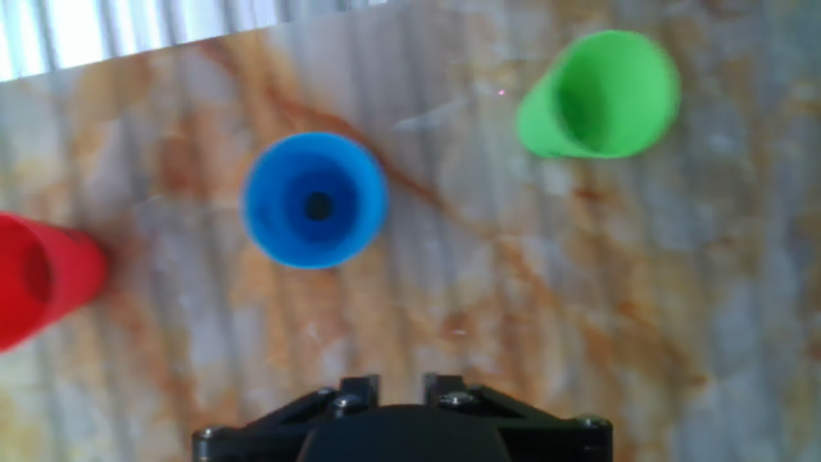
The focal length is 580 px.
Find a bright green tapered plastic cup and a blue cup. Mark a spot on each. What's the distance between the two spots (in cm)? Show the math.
Bright green tapered plastic cup: at (599, 107), depth: about 41.5 cm
Blue cup: at (314, 211), depth: about 41.0 cm
Difference in the image plane: about 21.6 cm
Depth difference = 41.5 - 41.0 = 0.5 cm
Straight-line distance = sqrt(difference in the image plane^2 + depth difference^2) = sqrt(21.6^2 + 0.5^2) = 21.6 cm
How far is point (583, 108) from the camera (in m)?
0.431
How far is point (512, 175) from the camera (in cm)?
43.1
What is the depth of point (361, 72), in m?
0.415
